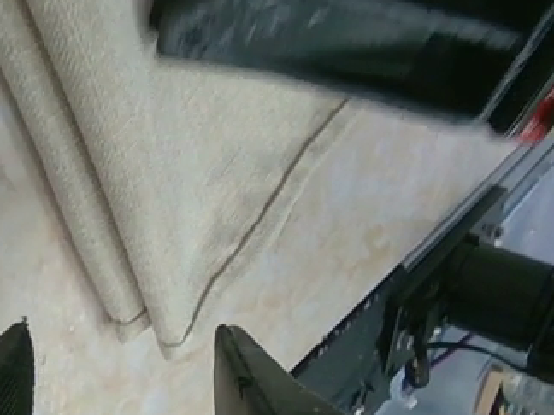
Of the spot at [247, 304] and the spot at [125, 159], the shallower in depth is the spot at [125, 159].
The depth of the spot at [431, 40] is 188 mm.
Between the spot at [324, 221] and the spot at [431, 40], the distance is 159 mm.
Going straight from the spot at [247, 304] to the spot at [14, 258] covers 139 mm.
Of the spot at [324, 221] and the spot at [64, 81], the more distant from the viewpoint is the spot at [324, 221].
Looking through the camera, the spot at [14, 258] is about 172 mm away.
The spot at [491, 65] appears at a camera distance of 188 mm.
